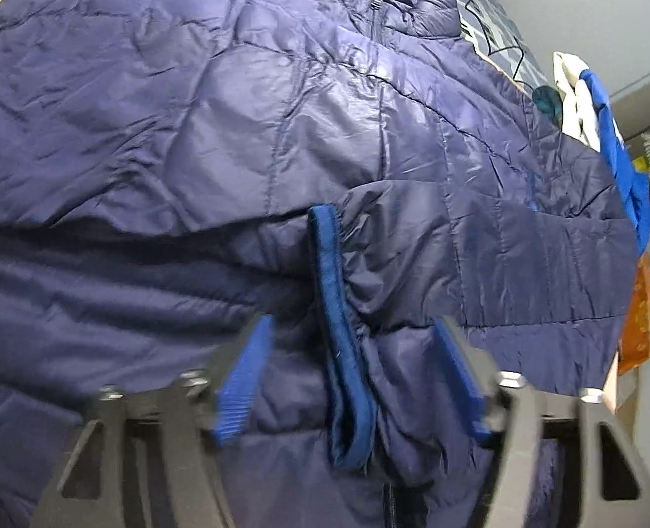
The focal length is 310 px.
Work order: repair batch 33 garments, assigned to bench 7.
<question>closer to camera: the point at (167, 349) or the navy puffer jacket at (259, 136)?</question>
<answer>the point at (167, 349)</answer>
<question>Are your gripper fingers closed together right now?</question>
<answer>No, the two fingers are spread apart.</answer>
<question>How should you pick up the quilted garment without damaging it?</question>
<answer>Pinch a fold of the fabric gently and lift slowly so the thin shell doesn't snag or tear.</answer>
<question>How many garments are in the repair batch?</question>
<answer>33 garments</answer>
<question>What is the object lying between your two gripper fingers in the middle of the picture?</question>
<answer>It is a narrow blue strip of fabric that looks like a folded strap or band.</answer>
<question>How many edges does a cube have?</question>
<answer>12 edges</answer>
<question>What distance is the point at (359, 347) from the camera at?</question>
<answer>about 0.115 m</answer>
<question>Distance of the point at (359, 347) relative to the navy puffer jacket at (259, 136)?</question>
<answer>about 0.097 m</answer>
